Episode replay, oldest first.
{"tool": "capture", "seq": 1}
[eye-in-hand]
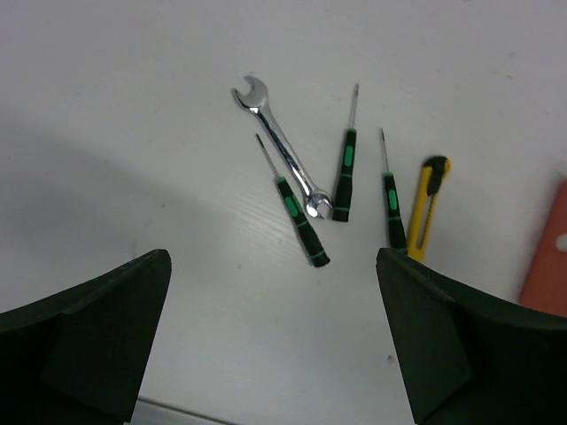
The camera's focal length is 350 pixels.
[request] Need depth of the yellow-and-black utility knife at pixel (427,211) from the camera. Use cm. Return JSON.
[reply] {"value_cm": 39.3}
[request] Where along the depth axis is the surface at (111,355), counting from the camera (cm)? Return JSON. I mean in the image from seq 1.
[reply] {"value_cm": 10.1}
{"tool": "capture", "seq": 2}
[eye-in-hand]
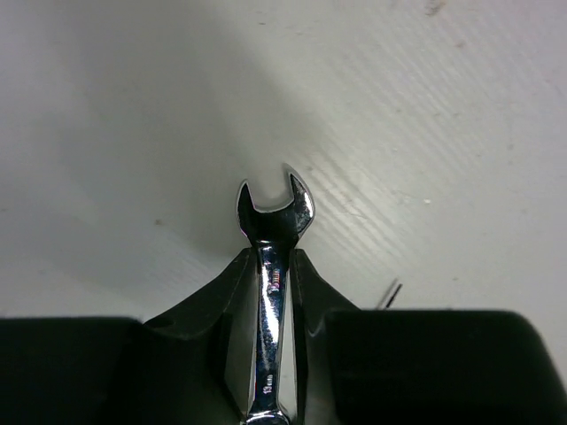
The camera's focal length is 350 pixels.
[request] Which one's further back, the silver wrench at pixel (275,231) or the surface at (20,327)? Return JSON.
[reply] {"value": "silver wrench at pixel (275,231)"}
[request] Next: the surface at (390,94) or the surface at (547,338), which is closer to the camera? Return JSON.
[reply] {"value": "surface at (390,94)"}
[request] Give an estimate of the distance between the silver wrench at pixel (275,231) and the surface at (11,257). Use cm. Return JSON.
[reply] {"value_cm": 10.2}
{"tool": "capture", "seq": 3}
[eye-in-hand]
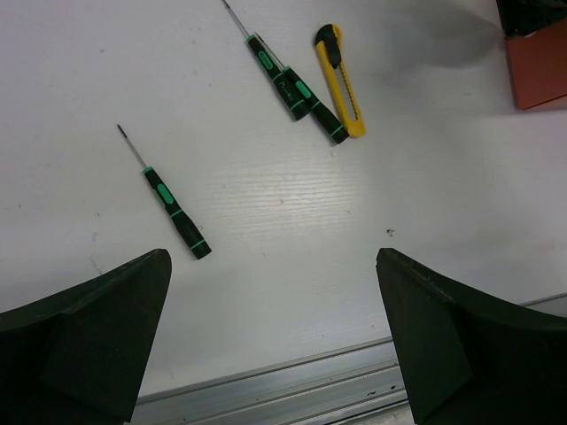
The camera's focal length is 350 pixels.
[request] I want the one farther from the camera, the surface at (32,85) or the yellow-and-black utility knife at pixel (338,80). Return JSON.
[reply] {"value": "yellow-and-black utility knife at pixel (338,80)"}
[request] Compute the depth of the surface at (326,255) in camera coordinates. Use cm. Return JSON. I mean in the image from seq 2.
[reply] {"value_cm": 15.4}
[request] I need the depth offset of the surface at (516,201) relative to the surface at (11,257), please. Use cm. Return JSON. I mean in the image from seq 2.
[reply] {"value_cm": 2.8}
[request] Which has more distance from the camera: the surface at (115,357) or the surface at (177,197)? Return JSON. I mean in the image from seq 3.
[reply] {"value": "surface at (177,197)"}
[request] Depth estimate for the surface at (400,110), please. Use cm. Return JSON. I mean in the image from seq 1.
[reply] {"value_cm": 38.1}
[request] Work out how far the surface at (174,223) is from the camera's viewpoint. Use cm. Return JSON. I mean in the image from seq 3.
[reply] {"value_cm": 31.6}
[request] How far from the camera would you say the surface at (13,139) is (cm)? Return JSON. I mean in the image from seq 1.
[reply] {"value_cm": 27.8}
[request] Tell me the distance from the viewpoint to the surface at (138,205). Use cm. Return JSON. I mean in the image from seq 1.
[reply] {"value_cm": 30.7}
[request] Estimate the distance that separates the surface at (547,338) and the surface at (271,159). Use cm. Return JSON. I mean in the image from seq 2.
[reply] {"value_cm": 19.5}
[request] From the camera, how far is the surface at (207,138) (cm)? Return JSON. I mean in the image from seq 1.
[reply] {"value_cm": 32.2}
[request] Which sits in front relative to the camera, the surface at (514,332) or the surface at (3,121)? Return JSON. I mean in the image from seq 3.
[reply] {"value": "surface at (514,332)"}
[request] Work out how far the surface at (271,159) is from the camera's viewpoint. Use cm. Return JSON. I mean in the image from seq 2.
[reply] {"value_cm": 13.4}
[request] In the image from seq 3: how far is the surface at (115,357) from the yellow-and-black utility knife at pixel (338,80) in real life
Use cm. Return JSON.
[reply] {"value_cm": 35.4}
